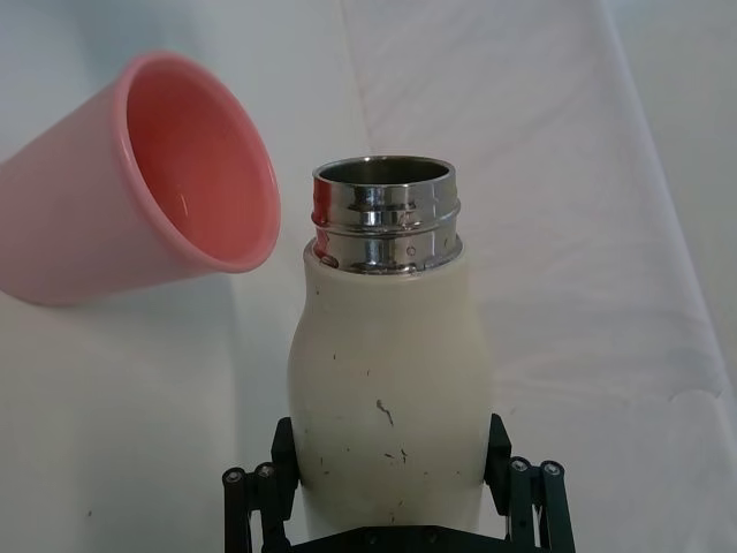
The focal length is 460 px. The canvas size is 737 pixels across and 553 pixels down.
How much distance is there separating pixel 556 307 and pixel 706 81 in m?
0.331

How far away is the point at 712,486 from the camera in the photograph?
40.8 cm

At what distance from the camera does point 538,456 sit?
47.1cm

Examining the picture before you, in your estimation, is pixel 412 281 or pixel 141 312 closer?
pixel 412 281

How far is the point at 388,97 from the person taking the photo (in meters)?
0.571

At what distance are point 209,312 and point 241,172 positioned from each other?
0.098 m

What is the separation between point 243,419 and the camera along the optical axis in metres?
0.239

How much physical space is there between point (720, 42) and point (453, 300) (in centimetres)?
62.5

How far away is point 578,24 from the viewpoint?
1.587 ft

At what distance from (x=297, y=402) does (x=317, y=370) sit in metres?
0.017

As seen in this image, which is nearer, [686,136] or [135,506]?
[135,506]

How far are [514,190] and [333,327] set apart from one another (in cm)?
42.8

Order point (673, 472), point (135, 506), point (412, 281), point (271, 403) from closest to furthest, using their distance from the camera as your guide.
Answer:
point (412, 281) < point (135, 506) < point (271, 403) < point (673, 472)

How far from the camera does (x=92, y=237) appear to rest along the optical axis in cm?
12.2

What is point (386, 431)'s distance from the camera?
0.126m

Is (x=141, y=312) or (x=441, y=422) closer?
(x=441, y=422)

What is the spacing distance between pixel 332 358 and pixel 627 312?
0.418 m

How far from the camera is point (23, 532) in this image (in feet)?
0.450

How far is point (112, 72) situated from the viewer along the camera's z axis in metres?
0.217

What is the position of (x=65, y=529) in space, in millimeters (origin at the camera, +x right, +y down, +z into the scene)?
(-101, 81, 147)

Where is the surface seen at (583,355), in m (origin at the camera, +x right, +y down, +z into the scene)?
(0.216, 0.073, 0.462)

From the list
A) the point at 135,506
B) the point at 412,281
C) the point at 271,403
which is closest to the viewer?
the point at 412,281

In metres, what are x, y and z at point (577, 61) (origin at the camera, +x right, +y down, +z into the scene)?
(0.220, -0.238, 0.482)
